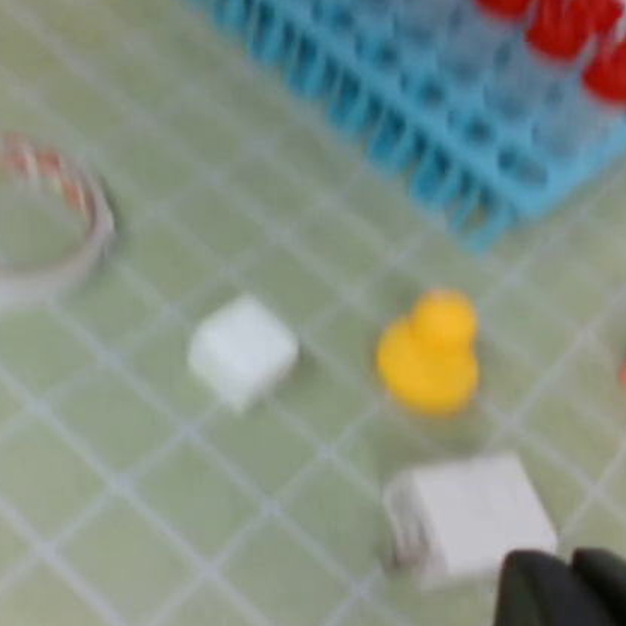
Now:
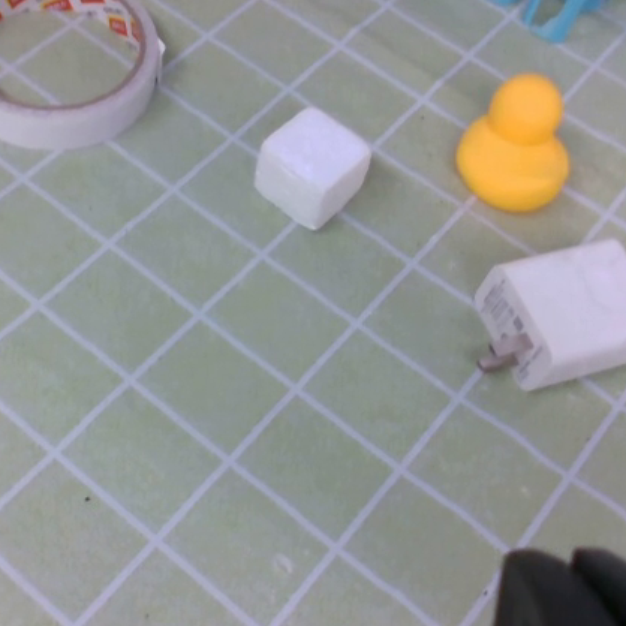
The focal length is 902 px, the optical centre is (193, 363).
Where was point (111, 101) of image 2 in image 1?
[56, 267]
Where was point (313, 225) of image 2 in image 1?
[239, 407]
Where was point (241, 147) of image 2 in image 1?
[177, 321]
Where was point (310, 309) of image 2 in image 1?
[228, 490]
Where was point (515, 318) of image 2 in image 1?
[419, 523]
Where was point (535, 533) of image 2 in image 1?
out of view
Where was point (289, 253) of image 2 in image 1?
[214, 431]
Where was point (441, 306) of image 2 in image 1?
[351, 498]
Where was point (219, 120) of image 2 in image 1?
[158, 292]
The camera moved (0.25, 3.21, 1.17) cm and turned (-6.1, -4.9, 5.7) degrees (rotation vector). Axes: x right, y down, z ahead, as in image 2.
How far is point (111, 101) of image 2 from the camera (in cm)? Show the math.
In image 1: (56, 267)
Lens distortion: small
Without the rotation = (56, 267) rotated by (6.1, 4.9, -5.7) degrees = (119, 180)
Parallax in y = 180 - 101 = 79 px
Pixels from centre = 180 - 363 = -183 px
Depth = (focal length * move down - pixels from centre * move ahead) / parallax = (902 * 3.21 - (-183) * 1.17) / 79 = (2895.42 - (-214.11)) / 79 = 3109.53 / 79 = 39.4 cm
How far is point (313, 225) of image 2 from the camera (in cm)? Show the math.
In image 1: (239, 407)
Lens distortion: small
Without the rotation = (239, 407) rotated by (6.1, 4.9, -5.7) degrees = (316, 302)
Parallax in y = 302 - 225 = 77 px
Pixels from centre = 302 - 363 = -61 px
Depth = (focal length * move down - pixels from centre * move ahead) / parallax = (902 * 3.21 - (-61) * 1.17) / 77 = (2895.42 - (-71.37)) / 77 = 2966.79 / 77 = 38.5 cm
